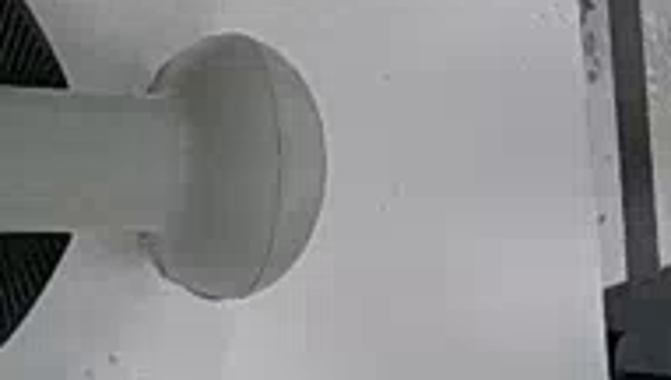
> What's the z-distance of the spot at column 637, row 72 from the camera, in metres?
2.821 metres
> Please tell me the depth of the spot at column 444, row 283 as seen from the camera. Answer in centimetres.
37.6 centimetres
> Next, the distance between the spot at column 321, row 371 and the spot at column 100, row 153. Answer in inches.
5.8 inches
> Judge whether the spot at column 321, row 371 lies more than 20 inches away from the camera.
no
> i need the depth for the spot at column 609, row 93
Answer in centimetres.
259.1 centimetres
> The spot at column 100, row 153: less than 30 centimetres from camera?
yes
